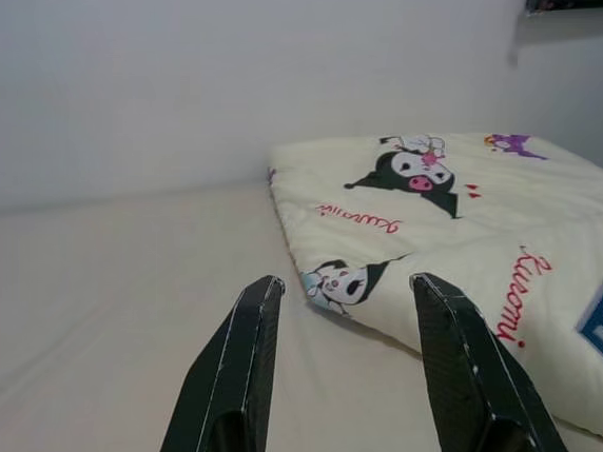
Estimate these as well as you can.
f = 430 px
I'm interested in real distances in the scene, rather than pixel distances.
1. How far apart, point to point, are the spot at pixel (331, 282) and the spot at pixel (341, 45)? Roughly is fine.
Estimated: 49 centimeters.
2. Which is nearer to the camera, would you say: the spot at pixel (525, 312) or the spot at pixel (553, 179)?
The spot at pixel (525, 312) is nearer.
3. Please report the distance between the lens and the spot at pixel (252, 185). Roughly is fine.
It's 90 centimeters away.
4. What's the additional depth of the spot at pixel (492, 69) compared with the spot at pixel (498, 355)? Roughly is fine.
Estimated 84 centimeters.
